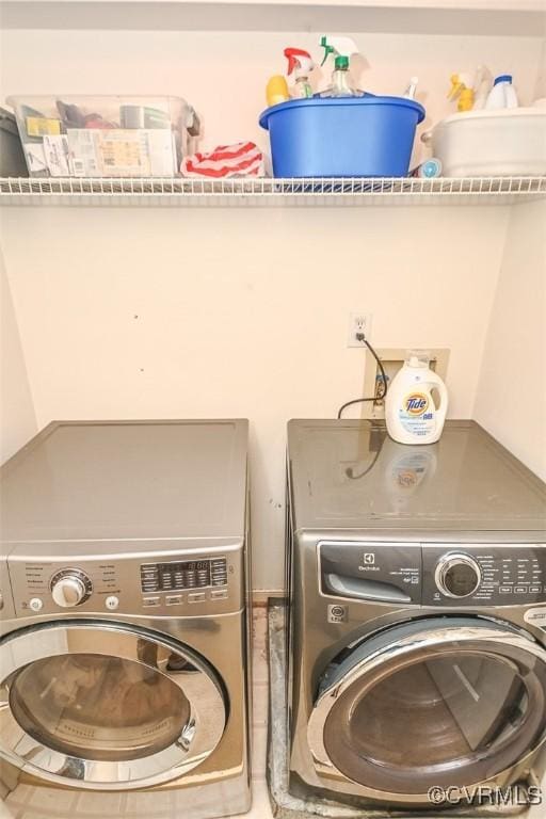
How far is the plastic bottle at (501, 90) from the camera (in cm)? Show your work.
Opposite edges: (501, 74), (501, 110)
Actual span ≈ 8.7 cm
Span in the image = 110 − 74 = 36 px
Focal length ≈ 460 px
Depth = focal length × actual span ÷ span in the image = 460 × 8.7 ÷ 36 = 111.2 cm
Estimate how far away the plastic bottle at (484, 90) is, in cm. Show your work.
Opposite edges: (483, 65), (481, 109)
Actual span ≈ 11.6 cm
Span in the image = √((483 − 481)² + (109 − 65)²) = 44 px
Depth = focal length × actual span ÷ span in the image = 460 × 11.6 ÷ 44 = 121.3 cm
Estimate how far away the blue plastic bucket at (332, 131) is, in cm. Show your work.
Opposite edges: (258, 123), (424, 120)
Actual span ≈ 37.9 cm
Span in the image = √((424 − 258)² + (123 − 120)²) = 166 px
Depth = focal length × actual span ÷ span in the image = 460 × 37.9 ÷ 166 = 105.0 cm
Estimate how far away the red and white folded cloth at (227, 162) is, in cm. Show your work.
Opposite edges: (182, 163), (264, 160)
Actual span ≈ 20.3 cm
Span in the image = √((264 − 182)² + (163 − 160)²) = 82 px
Depth = focal length × actual span ÷ span in the image = 460 × 20.3 ÷ 82 = 113.9 cm
